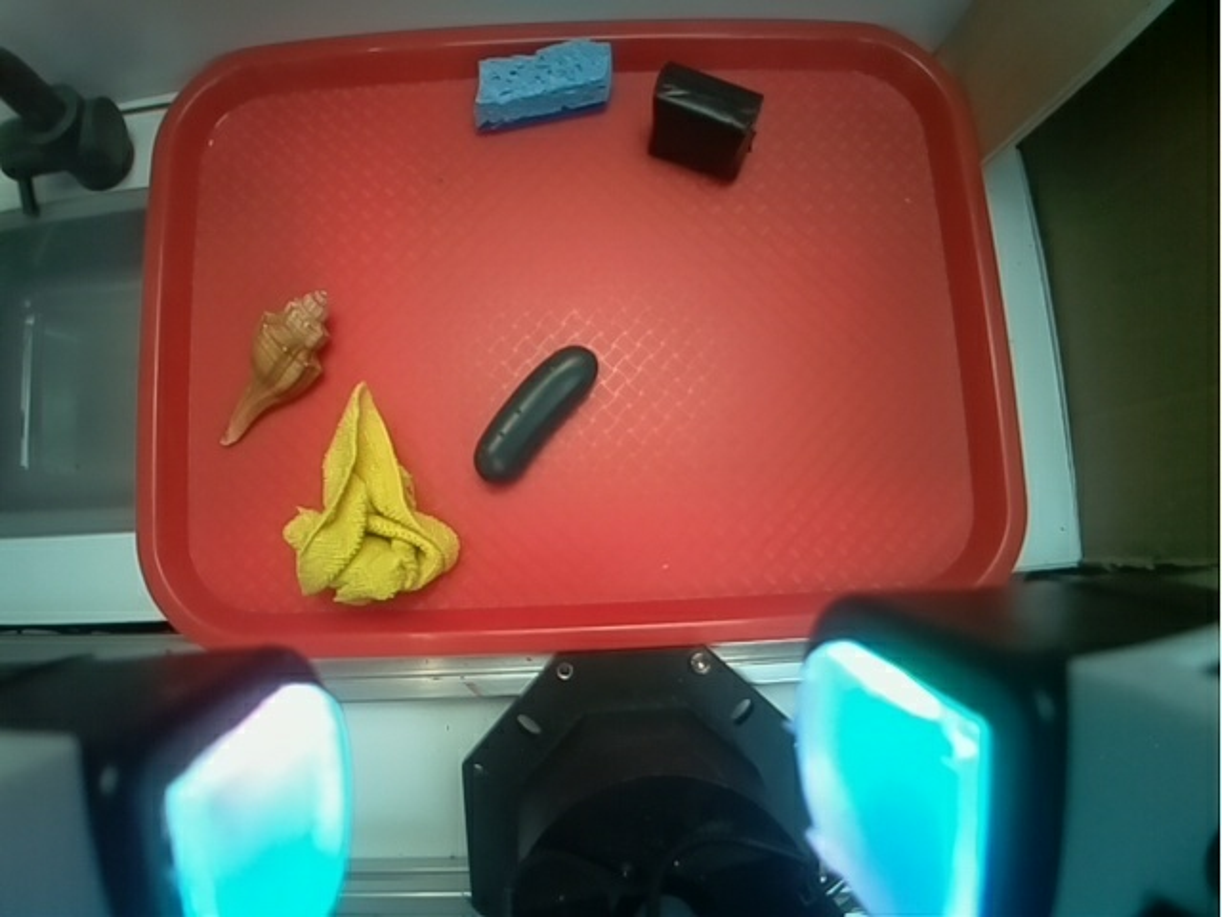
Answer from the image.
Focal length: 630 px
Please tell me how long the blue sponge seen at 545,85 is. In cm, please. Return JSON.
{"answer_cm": 6.5}
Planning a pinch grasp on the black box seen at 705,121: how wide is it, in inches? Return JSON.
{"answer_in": 1.8}
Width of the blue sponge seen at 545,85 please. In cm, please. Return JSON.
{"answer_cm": 3.1}
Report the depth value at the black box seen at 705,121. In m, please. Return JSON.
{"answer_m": 0.269}
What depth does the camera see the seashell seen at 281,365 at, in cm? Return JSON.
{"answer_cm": 28.0}
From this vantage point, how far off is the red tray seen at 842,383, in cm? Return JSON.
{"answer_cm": 29.7}
